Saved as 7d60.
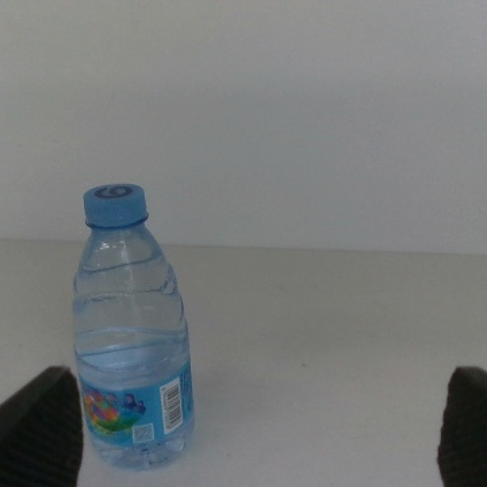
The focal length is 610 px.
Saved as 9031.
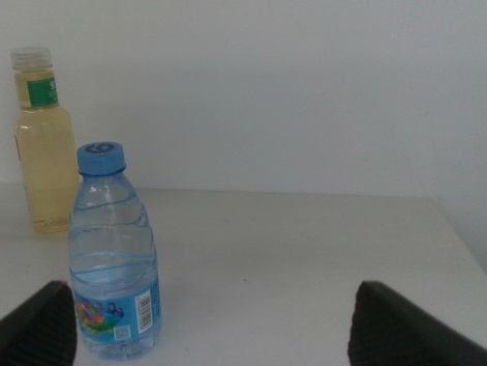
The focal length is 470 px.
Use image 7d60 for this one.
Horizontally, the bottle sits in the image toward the left.
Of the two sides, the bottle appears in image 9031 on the left.
